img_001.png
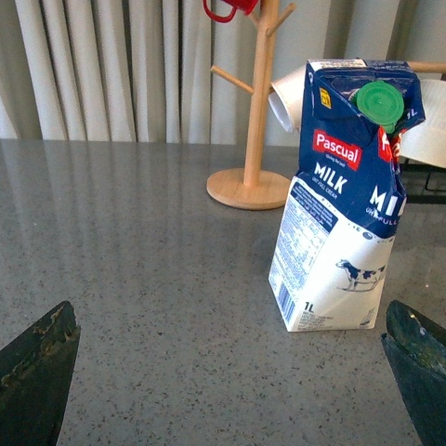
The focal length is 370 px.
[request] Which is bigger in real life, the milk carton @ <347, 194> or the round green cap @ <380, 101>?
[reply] The milk carton.
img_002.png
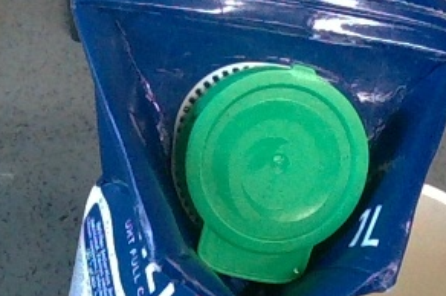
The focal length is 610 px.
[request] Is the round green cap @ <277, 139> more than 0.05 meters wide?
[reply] No.
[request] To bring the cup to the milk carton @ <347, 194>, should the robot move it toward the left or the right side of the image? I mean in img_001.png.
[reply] Left.
